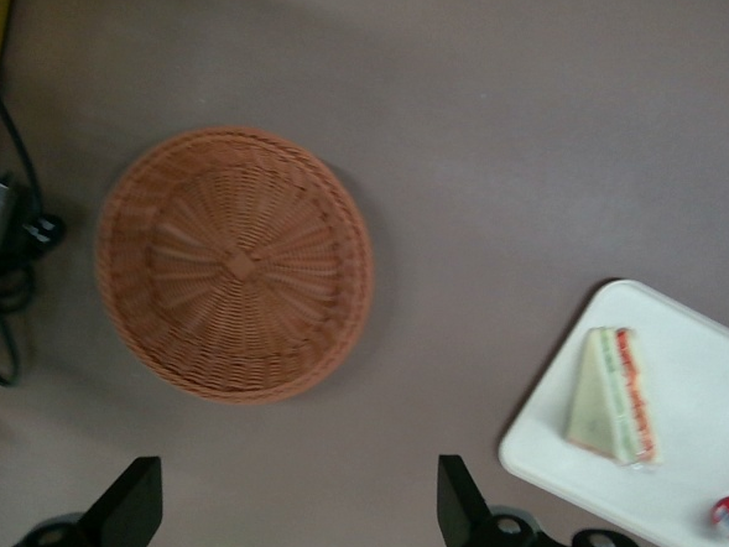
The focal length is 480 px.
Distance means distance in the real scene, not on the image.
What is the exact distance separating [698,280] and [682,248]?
0.041 m

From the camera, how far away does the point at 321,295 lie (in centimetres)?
53.6

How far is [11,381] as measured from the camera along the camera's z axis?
23.38 inches

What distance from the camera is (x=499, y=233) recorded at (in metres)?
0.523

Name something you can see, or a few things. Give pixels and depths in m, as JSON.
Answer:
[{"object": "cream tray", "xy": [698, 451], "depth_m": 0.555}, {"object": "sandwich", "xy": [613, 396], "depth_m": 0.496}, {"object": "round reddish-brown basket", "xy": [234, 262], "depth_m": 0.533}]

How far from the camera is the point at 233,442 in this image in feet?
1.950

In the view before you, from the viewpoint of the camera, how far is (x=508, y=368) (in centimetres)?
55.3

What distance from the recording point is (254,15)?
0.496 meters

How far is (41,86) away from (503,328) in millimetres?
578

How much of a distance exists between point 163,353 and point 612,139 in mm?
535

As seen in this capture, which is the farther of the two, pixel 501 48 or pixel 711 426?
pixel 711 426

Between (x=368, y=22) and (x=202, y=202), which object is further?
(x=202, y=202)

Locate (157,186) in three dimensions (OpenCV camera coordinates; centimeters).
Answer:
(-21.9, -9.2, 50.9)

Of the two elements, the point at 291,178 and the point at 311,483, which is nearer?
the point at 291,178

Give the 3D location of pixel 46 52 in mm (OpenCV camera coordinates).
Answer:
(-344, -239, 517)

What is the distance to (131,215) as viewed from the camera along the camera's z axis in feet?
1.677

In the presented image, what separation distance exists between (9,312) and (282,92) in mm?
406

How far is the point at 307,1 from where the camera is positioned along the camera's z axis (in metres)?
0.491
